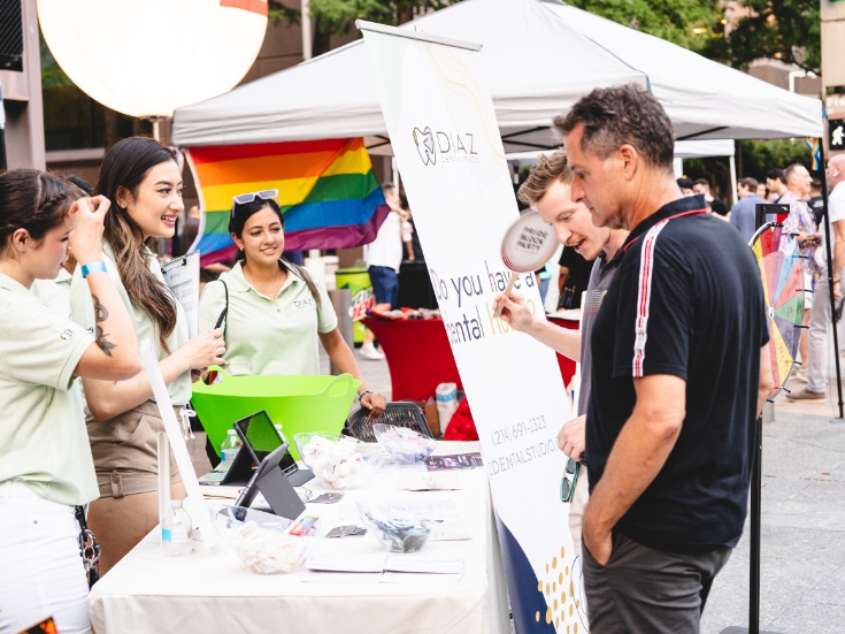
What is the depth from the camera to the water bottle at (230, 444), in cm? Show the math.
Edge pixels: (235, 430), (221, 461)
True span parallel to the image plane ≈ 11.5 cm
Apparent span = √((235 - 221)² + (461 - 430)²) = 34 px
Focal length ≈ 1070 px
Depth = focal length · true span / apparent span = 1070 · 11.5 / 34 = 361.9 cm
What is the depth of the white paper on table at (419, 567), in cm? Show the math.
Edge pixels: (384, 566), (463, 566)
True span parallel to the image plane ≈ 19.0 cm
Apparent span = 463 - 384 = 79 px
Depth = focal length · true span / apparent span = 1070 · 19.0 / 79 = 257.3 cm
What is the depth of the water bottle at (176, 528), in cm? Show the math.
Edge pixels: (174, 500), (177, 556)
True span parallel to the image plane ≈ 14.2 cm
Apparent span = √((177 - 174)² + (556 - 500)²) = 56 px
Depth = focal length · true span / apparent span = 1070 · 14.2 / 56 = 271.3 cm
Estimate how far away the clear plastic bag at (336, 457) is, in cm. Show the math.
Edge pixels: (297, 454), (380, 464)
True span parallel to the image plane ≈ 26.5 cm
Apparent span = √((380 - 297)² + (464 - 454)²) = 84 px
Depth = focal length · true span / apparent span = 1070 · 26.5 / 84 = 337.6 cm
